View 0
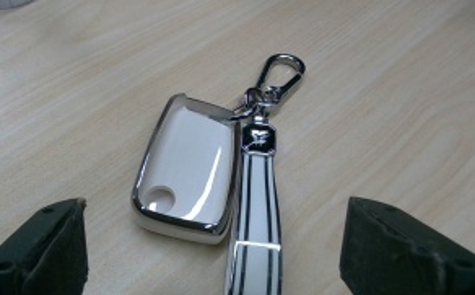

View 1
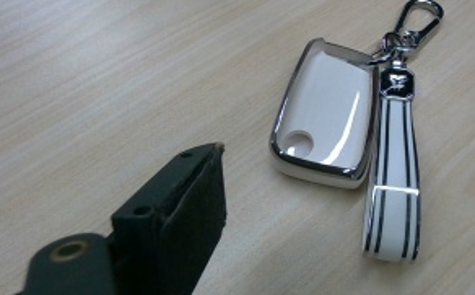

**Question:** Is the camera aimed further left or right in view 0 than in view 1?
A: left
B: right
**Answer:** B

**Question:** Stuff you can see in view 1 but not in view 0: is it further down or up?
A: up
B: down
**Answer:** B

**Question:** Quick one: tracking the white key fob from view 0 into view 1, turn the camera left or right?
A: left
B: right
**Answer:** B

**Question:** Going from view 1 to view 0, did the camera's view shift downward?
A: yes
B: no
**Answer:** B

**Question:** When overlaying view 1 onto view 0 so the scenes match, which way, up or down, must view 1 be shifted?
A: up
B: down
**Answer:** B

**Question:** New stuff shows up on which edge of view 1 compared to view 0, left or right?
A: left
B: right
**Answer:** A

